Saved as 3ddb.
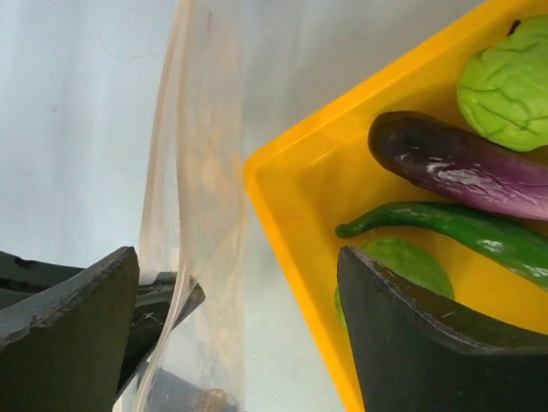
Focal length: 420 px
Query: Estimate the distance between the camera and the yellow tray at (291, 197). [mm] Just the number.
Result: 328
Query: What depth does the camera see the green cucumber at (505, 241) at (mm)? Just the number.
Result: 262
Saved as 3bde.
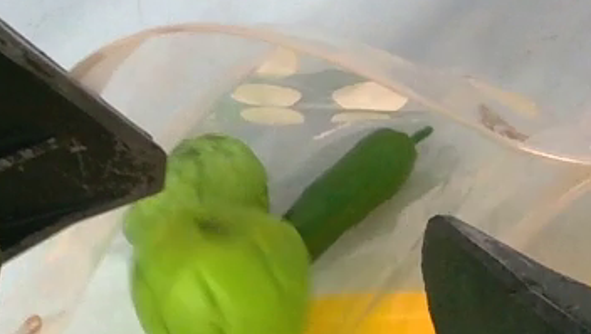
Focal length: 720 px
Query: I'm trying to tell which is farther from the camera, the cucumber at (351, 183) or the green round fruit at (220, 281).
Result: cucumber
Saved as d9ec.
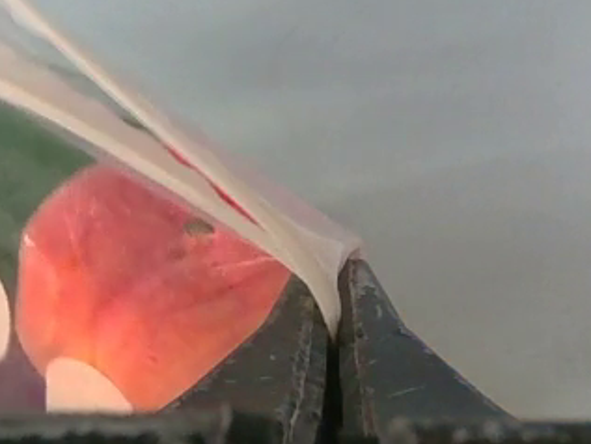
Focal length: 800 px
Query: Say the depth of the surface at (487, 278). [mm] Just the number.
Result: 442
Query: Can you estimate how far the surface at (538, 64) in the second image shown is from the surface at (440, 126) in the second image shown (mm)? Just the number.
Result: 63
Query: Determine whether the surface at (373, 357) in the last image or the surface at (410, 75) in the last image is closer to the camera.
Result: surface at (373, 357) in the last image
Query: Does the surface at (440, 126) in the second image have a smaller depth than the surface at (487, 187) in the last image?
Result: yes
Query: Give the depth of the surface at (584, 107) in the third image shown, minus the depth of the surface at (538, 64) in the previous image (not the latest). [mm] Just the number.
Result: 89
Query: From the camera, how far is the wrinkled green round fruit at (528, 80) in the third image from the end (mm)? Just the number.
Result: 223
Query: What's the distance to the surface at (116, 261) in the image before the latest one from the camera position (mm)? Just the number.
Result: 401
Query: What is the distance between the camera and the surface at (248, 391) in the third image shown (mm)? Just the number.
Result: 86
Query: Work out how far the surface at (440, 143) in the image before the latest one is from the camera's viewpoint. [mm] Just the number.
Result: 395
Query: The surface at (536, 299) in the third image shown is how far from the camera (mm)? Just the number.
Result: 437
